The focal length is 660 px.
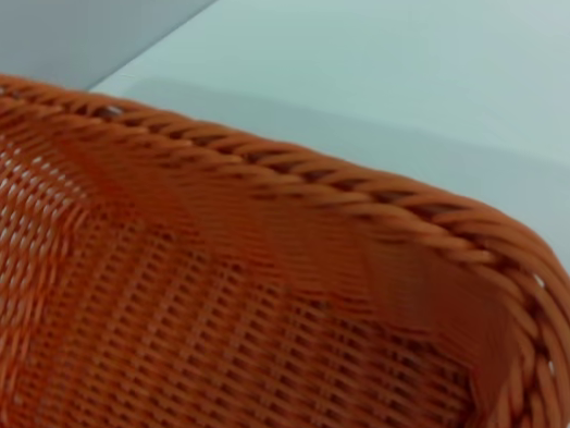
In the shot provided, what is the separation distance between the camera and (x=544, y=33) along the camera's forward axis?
0.292 metres

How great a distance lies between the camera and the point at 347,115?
1.044 feet

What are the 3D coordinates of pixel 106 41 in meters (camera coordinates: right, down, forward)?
(-0.101, -0.097, 0.372)

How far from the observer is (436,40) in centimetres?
31.2

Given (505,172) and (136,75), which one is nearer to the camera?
(505,172)

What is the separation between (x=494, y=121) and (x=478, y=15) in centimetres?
5.3

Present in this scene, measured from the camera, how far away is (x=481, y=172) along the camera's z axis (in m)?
0.286

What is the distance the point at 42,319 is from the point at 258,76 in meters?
0.168

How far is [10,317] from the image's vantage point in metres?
0.335

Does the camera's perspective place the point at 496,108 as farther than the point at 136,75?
No

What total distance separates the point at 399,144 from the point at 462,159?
0.098 feet

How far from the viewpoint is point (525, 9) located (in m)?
0.296

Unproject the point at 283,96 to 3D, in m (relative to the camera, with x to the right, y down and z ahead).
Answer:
(-0.001, -0.060, 0.337)

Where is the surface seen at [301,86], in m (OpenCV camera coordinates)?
(0.009, -0.065, 0.334)

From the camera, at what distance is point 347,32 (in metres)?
0.334

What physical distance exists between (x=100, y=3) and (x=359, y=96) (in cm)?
15.0

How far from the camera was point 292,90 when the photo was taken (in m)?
0.336

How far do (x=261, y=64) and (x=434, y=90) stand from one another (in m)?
0.096

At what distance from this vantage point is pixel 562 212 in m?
0.267

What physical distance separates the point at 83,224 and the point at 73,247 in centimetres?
1.3
